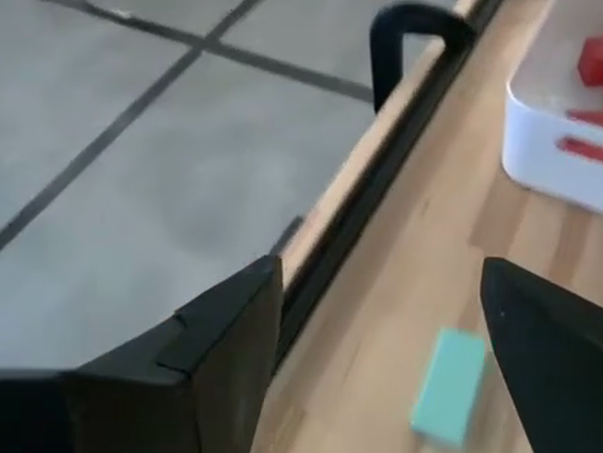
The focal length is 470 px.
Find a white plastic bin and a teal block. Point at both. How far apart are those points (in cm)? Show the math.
White plastic bin: pixel (595, 10), depth ≈ 39.6 cm
Teal block: pixel (447, 402), depth ≈ 25.7 cm
Difference in the image plane ≈ 31.3 cm
Depth difference = 39.6 − 25.7 = 13.9 cm
Distance = √(difference in the image plane² + depth difference²) = √(31.3² + 13.9²) = 34.2 cm
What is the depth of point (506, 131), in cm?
32.4
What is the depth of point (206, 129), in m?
1.680
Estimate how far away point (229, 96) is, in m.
1.773
